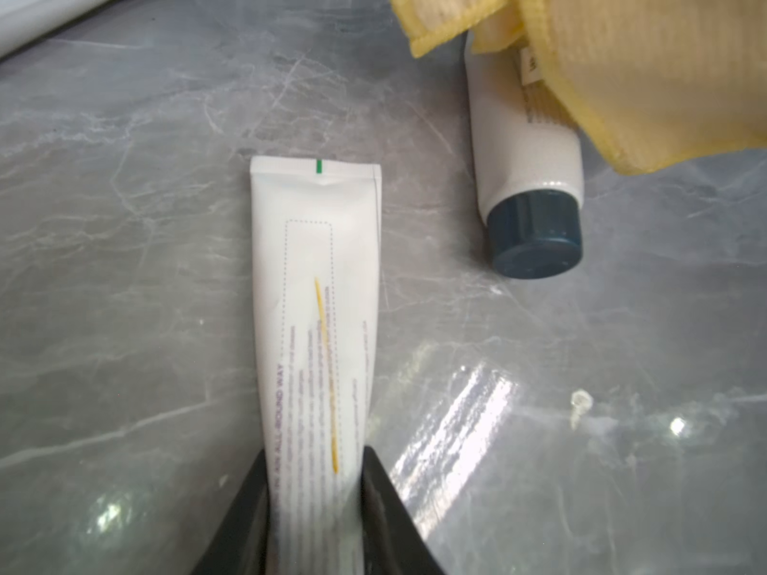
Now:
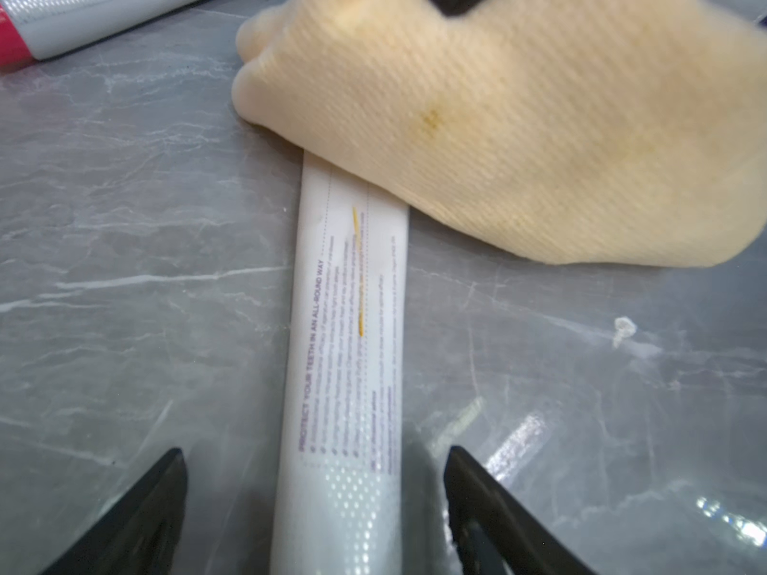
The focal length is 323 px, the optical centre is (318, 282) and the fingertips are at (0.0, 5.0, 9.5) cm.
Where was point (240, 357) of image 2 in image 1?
[161, 539]
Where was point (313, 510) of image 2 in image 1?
out of view
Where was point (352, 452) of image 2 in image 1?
out of view
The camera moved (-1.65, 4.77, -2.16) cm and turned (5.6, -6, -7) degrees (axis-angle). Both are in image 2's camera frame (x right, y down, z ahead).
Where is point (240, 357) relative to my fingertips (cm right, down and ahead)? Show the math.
Match in image 1: (161, 539)
Lens distortion: small
Corrected for the turn = (161, 539) rotated by (-5.6, 6, 7) degrees = (158, 559)
Disparity in y = 559 − 357 = 202 px
Pixels from centre = 559 − 282 = 277 px
Depth = (focal length × move down − pixels from centre × move ahead) / disparity = (323 × 4.77 − 277 × (-2.16)) / 202 = (1540.71 − (-598.32)) / 202 = 2139.03 / 202 = 10.6 cm
Right of the camera ≈ -2.6 cm
Down from the camera ≈ 2.3 cm
Offset = (right, down, depth) − fingertips = (-2.6, 2.3, 10.6) − (0.0, 5.0, 9.5) = (-2.6, -2.7, 1.1) cm
Is that point where the fingertips would close? no
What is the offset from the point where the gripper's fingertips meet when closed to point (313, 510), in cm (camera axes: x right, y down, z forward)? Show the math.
Match in image 1: out of view, so can't triangulate
Depth by eye ≈ 8.9 cm
Right of the camera ≈ -0.1 cm
Down from the camera ≈ 5.9 cm
Offset = (right, down, depth) − fingertips = (-0.1, 5.9, 8.9) − (0.0, 5.0, 9.5) = (-0.1, 0.9, -0.6) cm
Is that point where the fingertips would close? yes
